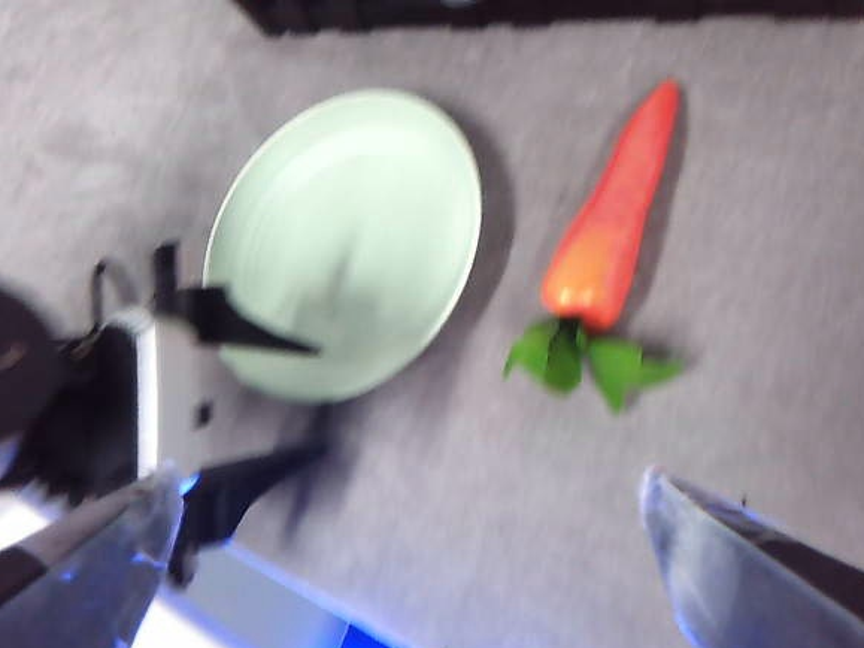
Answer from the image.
1. To centre the carrot in a zoomed-in view, which direction should the view window pan, left or right?
right
2. If a hook dragged the carrot horizontally until it lined up with the picture's centre, would it move left or right?
left
